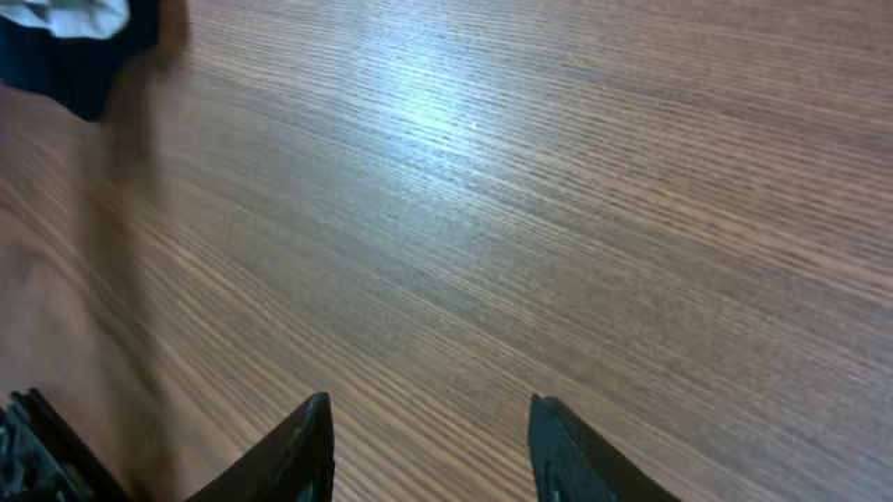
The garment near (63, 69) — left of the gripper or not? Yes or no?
yes

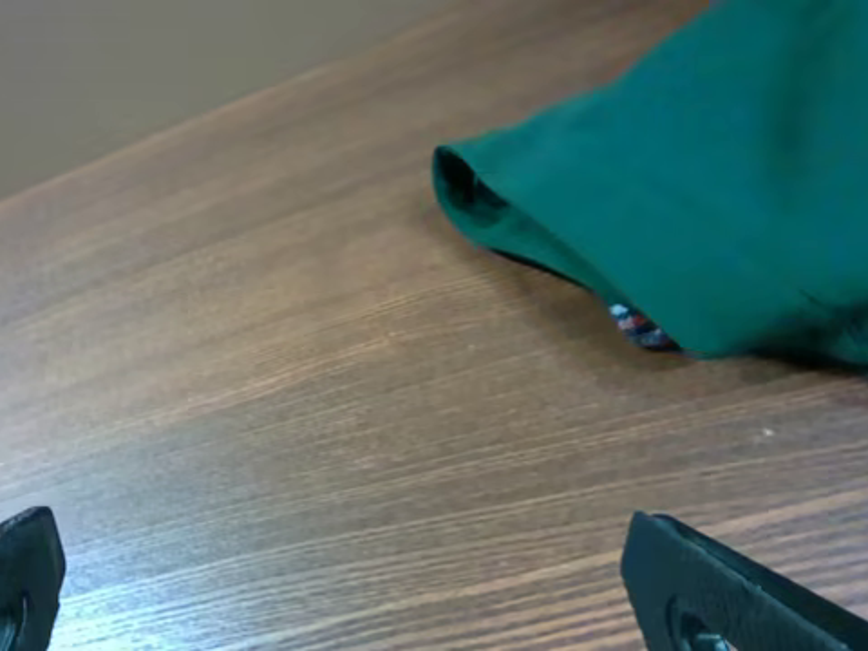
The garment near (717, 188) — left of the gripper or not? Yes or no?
no

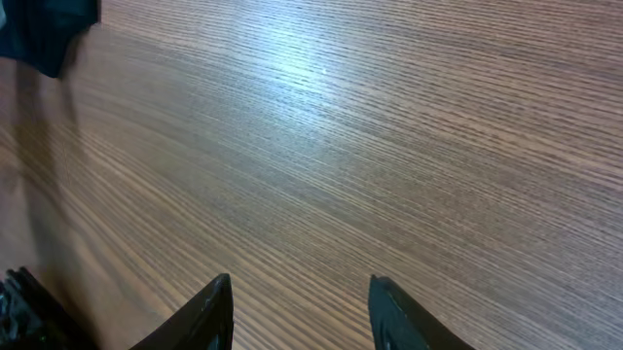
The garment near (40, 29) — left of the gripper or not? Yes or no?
yes

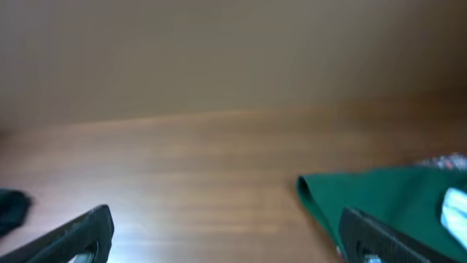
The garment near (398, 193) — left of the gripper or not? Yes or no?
no

